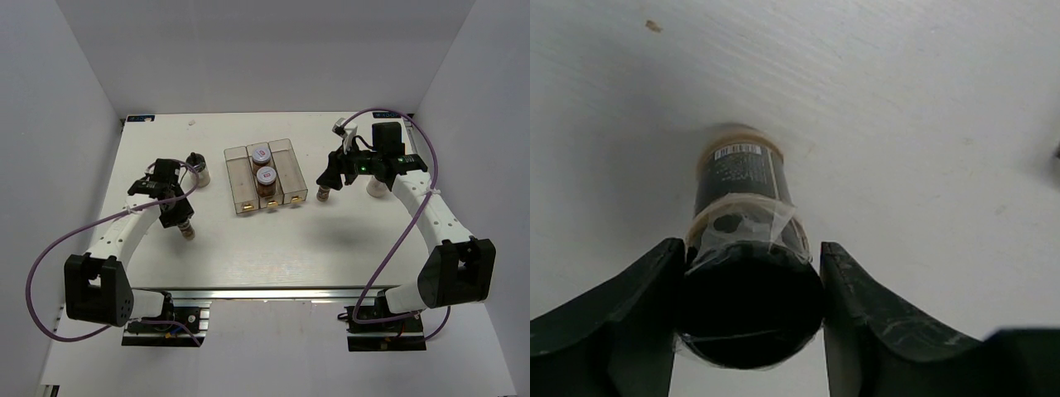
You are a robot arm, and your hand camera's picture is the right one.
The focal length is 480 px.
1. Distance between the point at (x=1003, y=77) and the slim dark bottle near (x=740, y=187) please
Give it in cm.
14.5
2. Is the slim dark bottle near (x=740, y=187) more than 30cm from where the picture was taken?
nope
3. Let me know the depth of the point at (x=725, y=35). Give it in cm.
20.3
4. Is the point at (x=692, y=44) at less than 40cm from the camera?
yep
